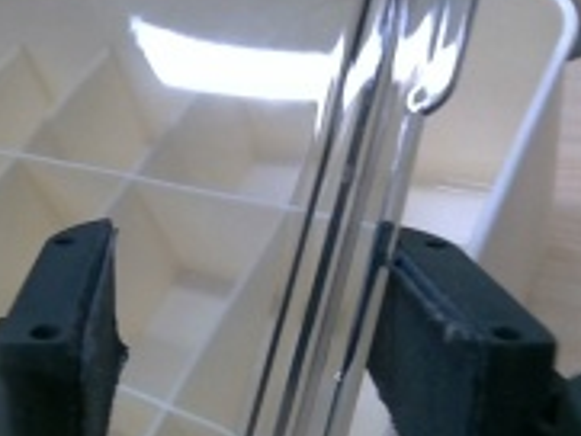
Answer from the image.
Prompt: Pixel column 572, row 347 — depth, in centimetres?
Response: 20.2 cm.

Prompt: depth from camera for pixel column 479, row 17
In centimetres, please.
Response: 20.1 cm.

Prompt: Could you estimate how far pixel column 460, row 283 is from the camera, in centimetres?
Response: 8.9 cm.

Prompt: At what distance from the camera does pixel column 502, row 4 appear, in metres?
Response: 0.195 m.

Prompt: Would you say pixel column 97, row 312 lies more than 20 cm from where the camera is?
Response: No.

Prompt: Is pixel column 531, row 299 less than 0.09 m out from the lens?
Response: No.

